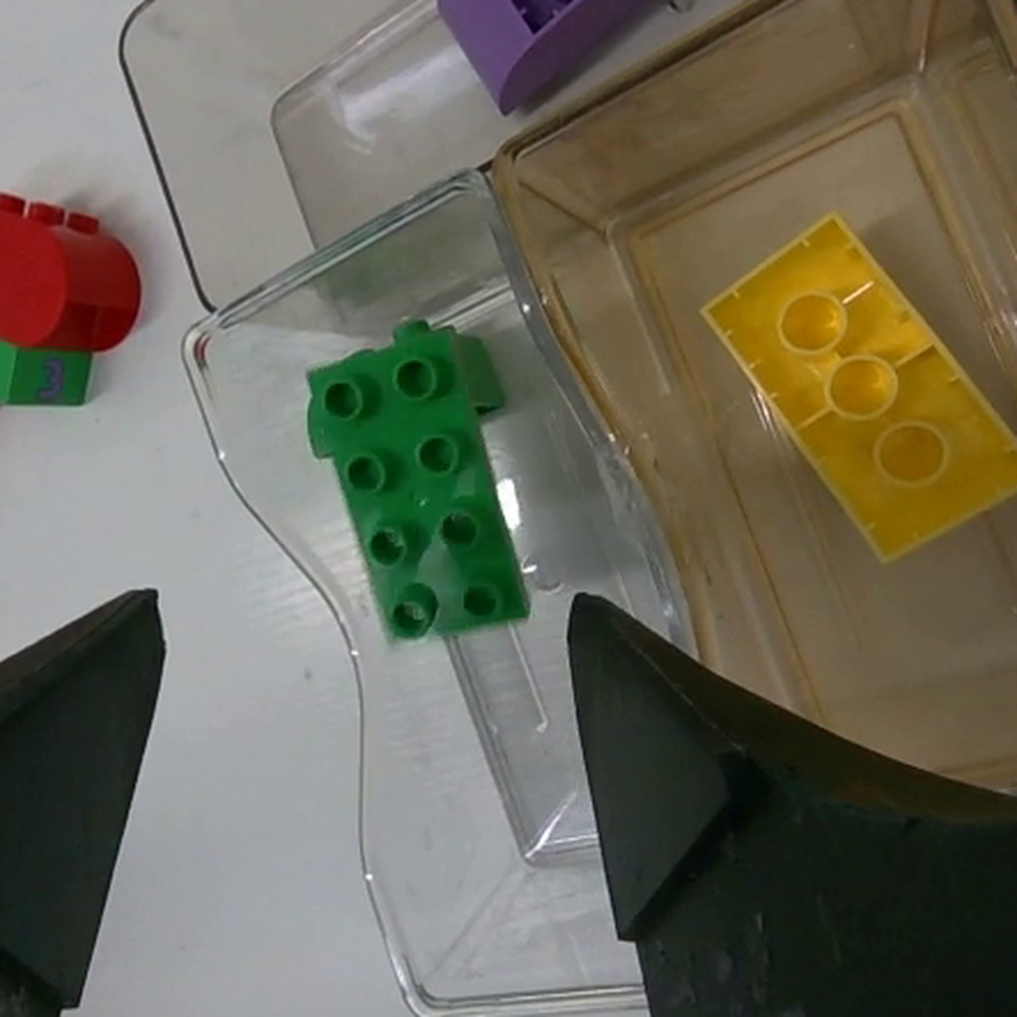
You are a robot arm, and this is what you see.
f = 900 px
Question: In a copy of this image mirrored left-to-right, is the green lego at <1, 370> to the left or right of the yellow lego at <868, 391>?
Answer: right

Question: If the lens is focused on the green lego at <1, 370>, should I tell the photographer to turn the focus farther or nearer to sharpen the yellow lego at <868, 391>?
Answer: nearer

Question: Which direction, right or left as seen in the image, should the yellow lego at <868, 391> be nudged to get it farther from the green lego at <1, 370>?
Answer: right

